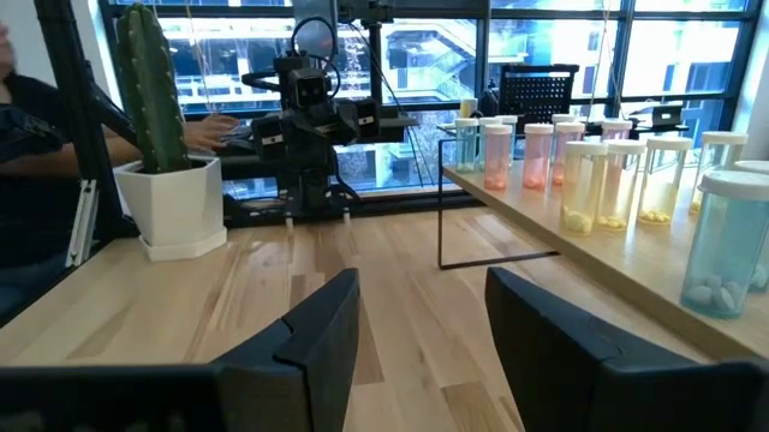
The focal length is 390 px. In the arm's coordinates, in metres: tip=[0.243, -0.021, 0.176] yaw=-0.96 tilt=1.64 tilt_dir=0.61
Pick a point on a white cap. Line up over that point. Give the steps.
White cap: at (738, 185)
Spot straight below the gripper: below the picture
Offset right in the picture: about 0.149 m
Offset up in the picture: about 0.075 m
Picture right, in the arm's axes = (cos(yaw), sin(yaw)) = (cos(-0.96), sin(-0.96)) = (0.574, -0.819)
Picture up, in the arm's axes = (-sin(yaw), cos(yaw)) = (0.819, 0.574)
Move = offset right * picture right + offset up * picture up = 0.149 * (0.574, -0.819) + 0.075 * (0.819, 0.574) = (0.147, -0.079) m
Goal = tip + move = (0.243, -0.021) + (0.147, -0.079) = (0.390, -0.100) m
Distance to move = sqrt(0.147^2 + (-0.079)^2) = 0.167 m
Already lined up (within 0.02 m)? 0.167 >= 0.02, so no
